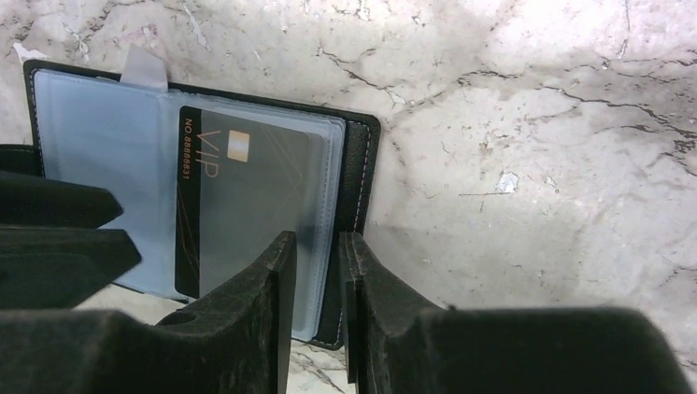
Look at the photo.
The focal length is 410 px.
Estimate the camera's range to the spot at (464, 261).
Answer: 15.7 cm.
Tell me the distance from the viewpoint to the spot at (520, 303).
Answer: 15.7 cm.
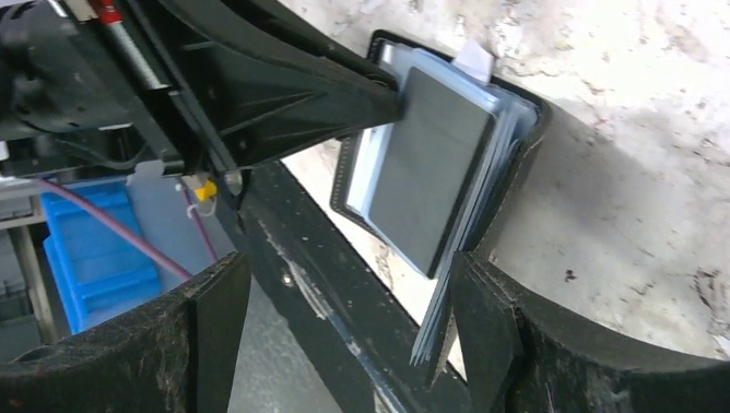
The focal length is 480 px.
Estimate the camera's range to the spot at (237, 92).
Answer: 19.2 cm.
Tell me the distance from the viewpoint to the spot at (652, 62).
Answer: 14.8 cm.
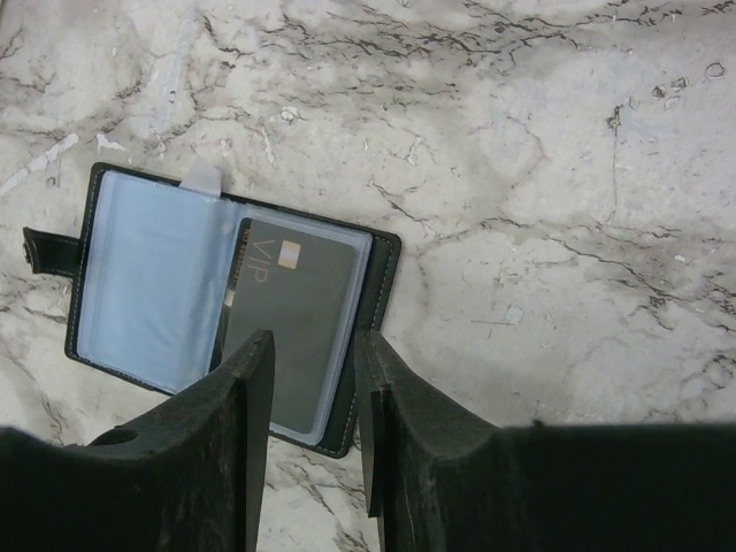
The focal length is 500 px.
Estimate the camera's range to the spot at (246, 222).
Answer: 21.7 cm.
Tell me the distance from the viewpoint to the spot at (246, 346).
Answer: 12.8 cm.
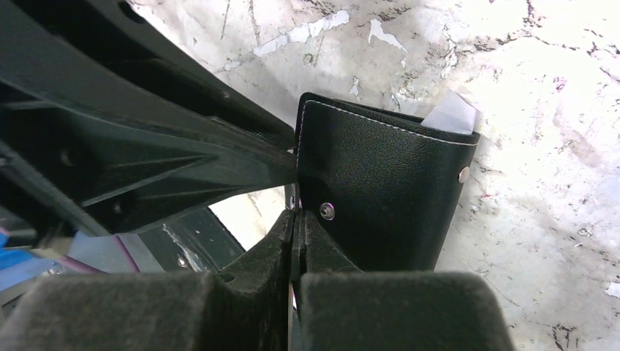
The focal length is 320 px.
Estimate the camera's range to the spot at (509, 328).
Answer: 13.7 cm.
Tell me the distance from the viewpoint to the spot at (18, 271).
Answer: 54.5 cm.
